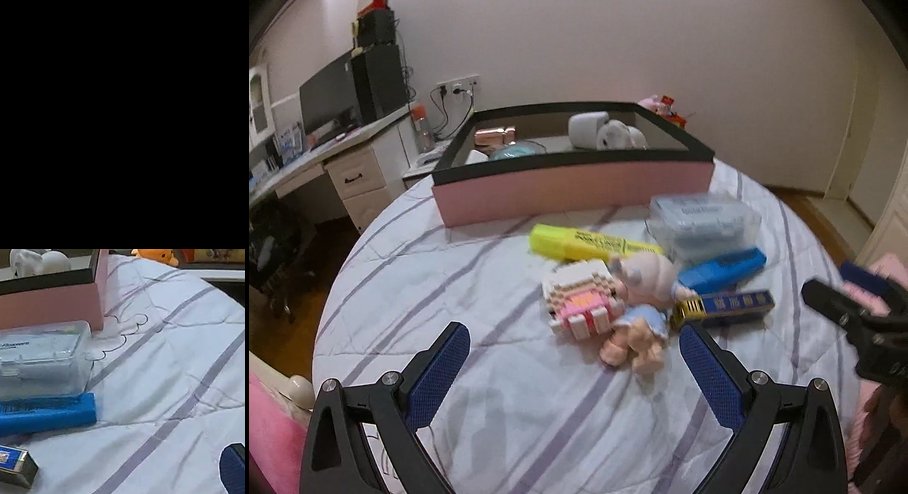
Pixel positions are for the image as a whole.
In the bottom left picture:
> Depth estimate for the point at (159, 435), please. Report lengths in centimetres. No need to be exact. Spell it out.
Sixteen centimetres
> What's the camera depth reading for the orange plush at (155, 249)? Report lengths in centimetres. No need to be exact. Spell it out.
One hundred five centimetres
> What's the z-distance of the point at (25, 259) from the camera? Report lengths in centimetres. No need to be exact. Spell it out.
Twenty-eight centimetres
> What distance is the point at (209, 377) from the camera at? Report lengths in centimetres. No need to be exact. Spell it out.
Twenty centimetres
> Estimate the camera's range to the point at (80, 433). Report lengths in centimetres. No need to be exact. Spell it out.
Seventeen centimetres
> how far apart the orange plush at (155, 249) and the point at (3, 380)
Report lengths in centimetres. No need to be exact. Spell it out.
One hundred three centimetres
